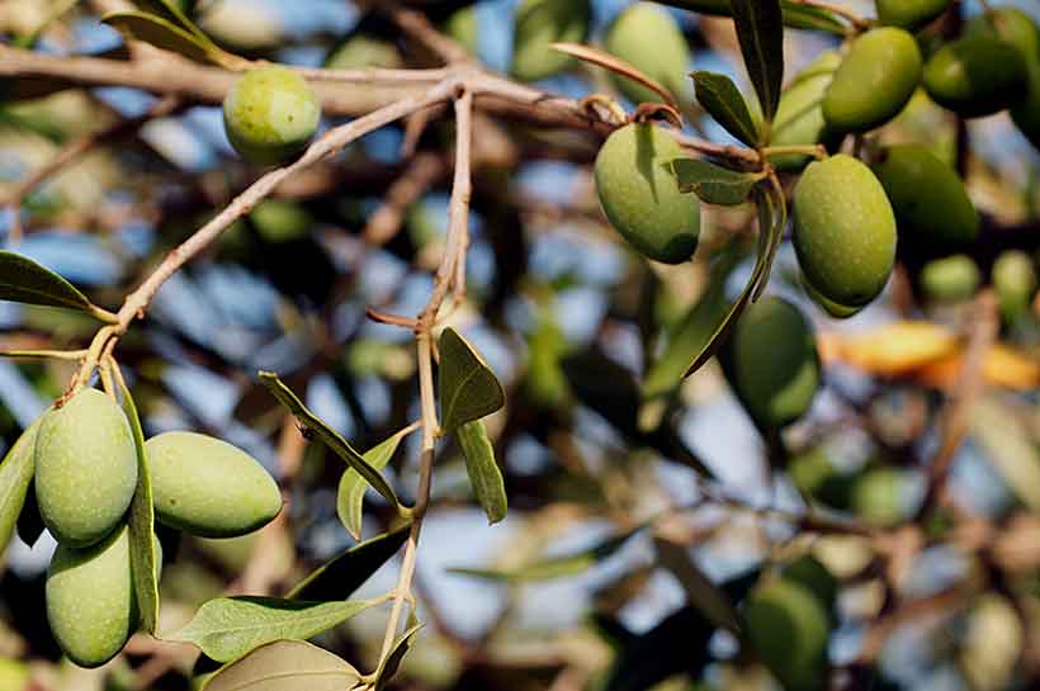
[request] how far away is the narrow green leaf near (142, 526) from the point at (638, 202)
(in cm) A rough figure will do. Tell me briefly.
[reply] ~10 centimeters
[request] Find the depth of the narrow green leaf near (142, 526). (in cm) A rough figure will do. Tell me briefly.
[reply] Estimated at 32 centimeters.
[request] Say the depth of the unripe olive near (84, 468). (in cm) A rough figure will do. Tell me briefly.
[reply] The camera is 32 centimeters from the unripe olive near (84, 468).
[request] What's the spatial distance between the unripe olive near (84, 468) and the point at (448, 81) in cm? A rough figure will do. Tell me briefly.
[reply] Around 11 centimeters.
